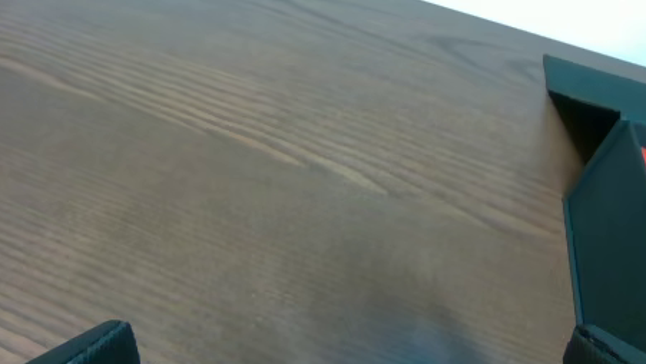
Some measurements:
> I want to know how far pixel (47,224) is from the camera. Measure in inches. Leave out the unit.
10.6
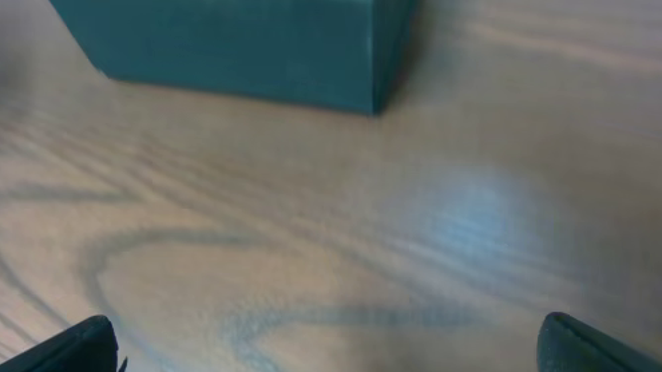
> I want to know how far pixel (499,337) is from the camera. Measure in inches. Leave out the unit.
7.4
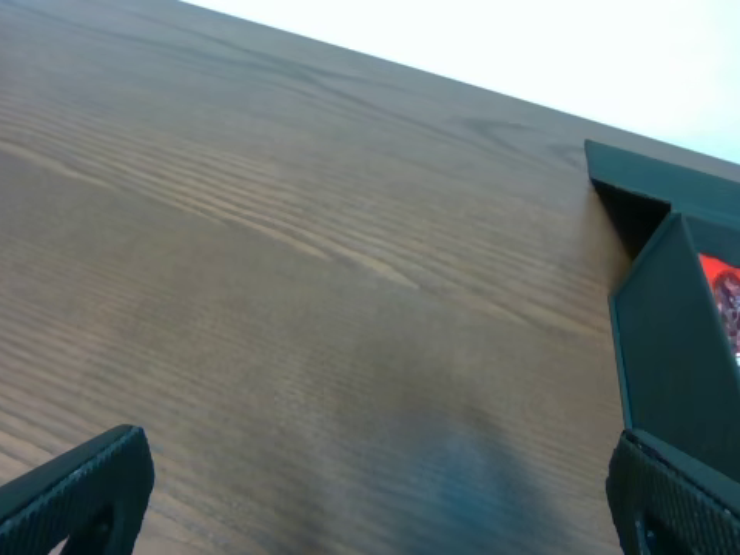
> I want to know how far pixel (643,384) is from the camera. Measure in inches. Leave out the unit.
10.8
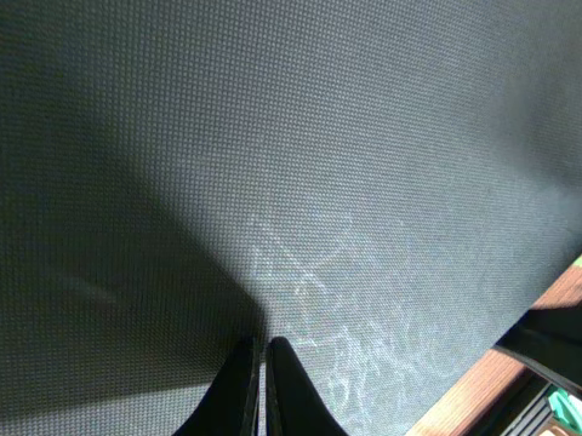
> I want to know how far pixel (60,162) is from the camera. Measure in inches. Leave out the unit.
2.5
